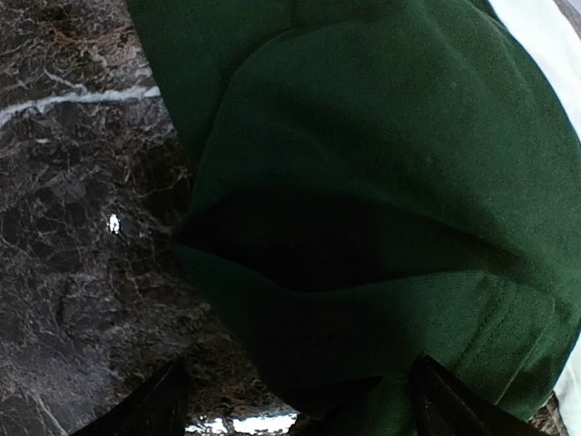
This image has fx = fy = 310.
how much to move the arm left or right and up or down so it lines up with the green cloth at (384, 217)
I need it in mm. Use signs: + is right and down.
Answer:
[+30, -47]
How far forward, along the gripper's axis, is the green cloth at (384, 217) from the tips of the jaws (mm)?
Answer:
27
